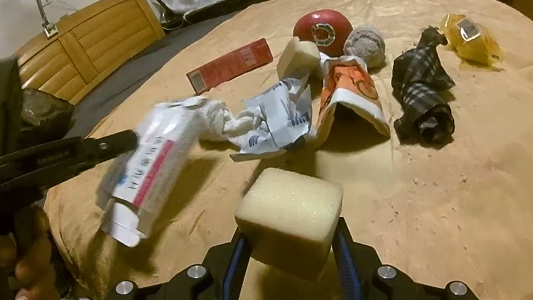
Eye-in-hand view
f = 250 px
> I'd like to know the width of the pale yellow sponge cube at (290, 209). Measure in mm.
Approximately 40 mm
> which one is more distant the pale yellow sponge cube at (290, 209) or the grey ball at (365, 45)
The grey ball
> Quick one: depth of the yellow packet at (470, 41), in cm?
Approximately 21.3 cm
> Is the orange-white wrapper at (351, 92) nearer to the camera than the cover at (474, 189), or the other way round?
The cover
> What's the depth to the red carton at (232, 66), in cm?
Approximately 34.9 cm
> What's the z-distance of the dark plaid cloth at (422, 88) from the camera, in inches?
Approximately 6.9 in
